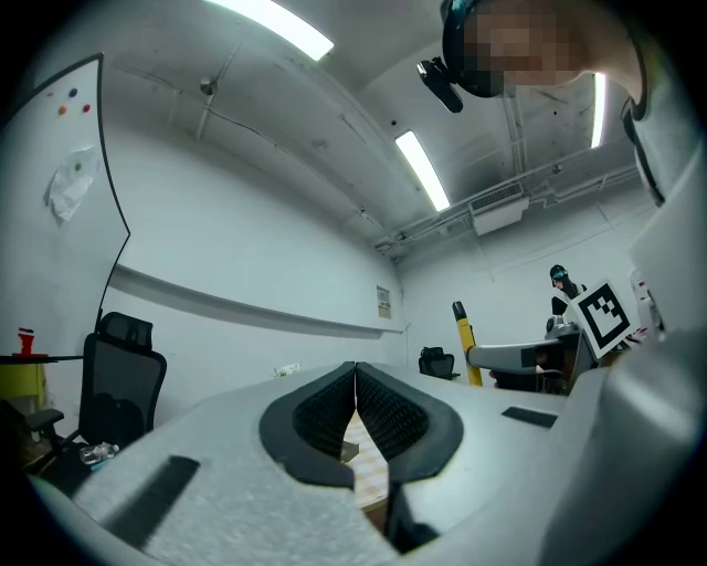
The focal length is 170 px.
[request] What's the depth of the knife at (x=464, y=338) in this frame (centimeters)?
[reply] 18 cm.
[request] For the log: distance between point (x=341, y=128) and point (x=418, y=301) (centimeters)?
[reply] 304 cm.
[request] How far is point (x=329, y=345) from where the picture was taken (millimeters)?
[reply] 1923 mm.
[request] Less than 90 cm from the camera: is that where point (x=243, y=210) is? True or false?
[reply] False.
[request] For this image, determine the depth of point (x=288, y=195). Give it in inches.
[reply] 77 in.
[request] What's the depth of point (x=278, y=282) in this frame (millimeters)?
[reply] 1554 mm.
